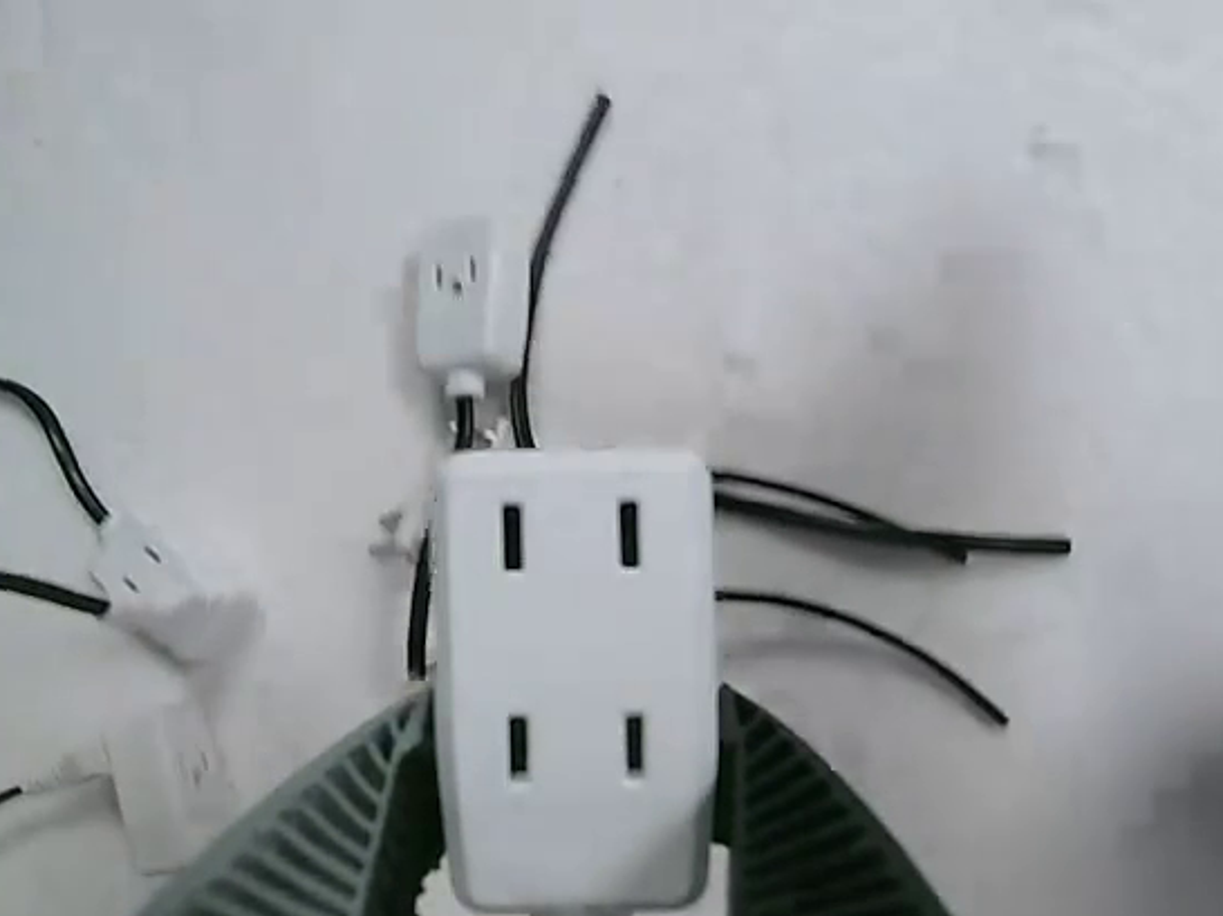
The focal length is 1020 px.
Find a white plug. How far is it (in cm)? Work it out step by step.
Pixel: (471, 285)
Opposite edges: (471, 218), (471, 395)
Size in the image = 395 - 218 = 177 px
True size ~ 5.0 cm
Depth = focal length * true size / size in the image = 1020 * 5.0 / 177 = 28.8 cm
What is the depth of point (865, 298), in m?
0.282
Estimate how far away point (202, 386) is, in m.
0.315
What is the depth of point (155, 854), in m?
0.300
